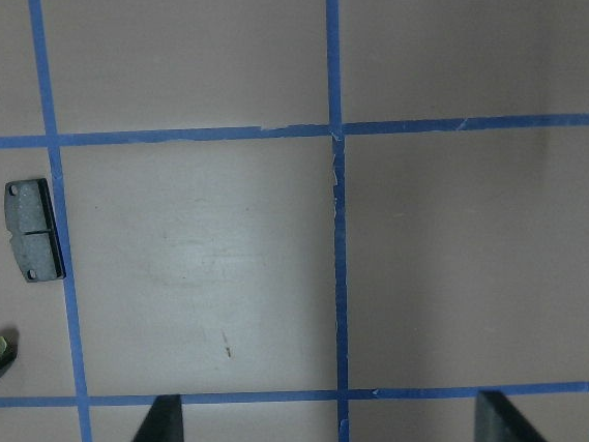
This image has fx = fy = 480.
Prompt: Work out how far the point at x=266, y=110 is from the camera's viewpoint. Give it in centimeters. Digits only.
Response: 40.1

Prompt: Work out how far the point at x=432, y=38 is from the camera's viewpoint. Give it in centimeters. Digits only.
Response: 39.2

Prompt: Work out how far the point at x=176, y=212 is from the camera's viewpoint. Give it in centimeters. Digits only.
Response: 41.4

